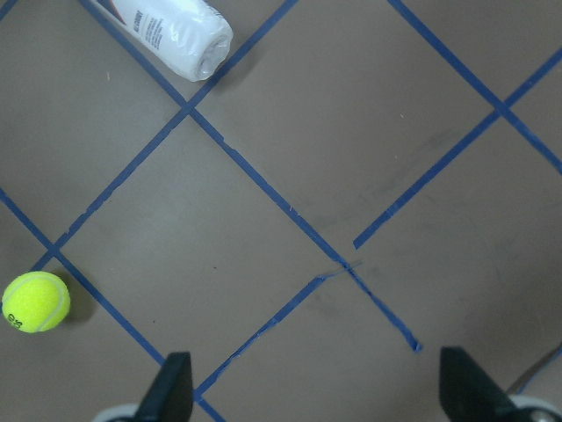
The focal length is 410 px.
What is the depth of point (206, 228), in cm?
47.3
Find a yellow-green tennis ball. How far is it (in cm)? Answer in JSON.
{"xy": [35, 302], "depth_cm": 44.2}
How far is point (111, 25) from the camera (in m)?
0.47
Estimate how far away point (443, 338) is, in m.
0.46
